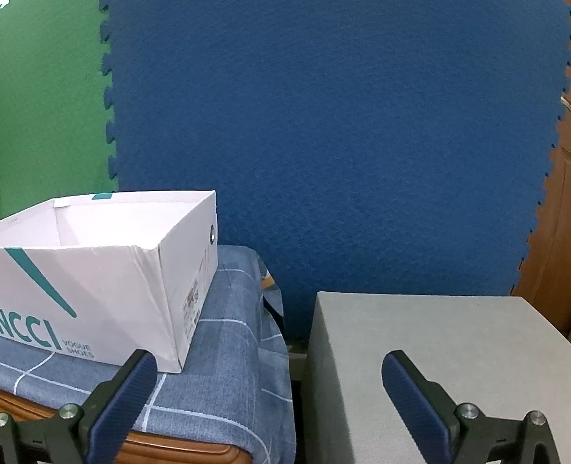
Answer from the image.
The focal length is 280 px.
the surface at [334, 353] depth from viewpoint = 29.2 centimetres.
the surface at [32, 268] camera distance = 15.7 centimetres.
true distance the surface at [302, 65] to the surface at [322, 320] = 41.4 centimetres.
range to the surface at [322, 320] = 36.4 centimetres.
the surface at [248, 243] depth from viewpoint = 53.5 centimetres.
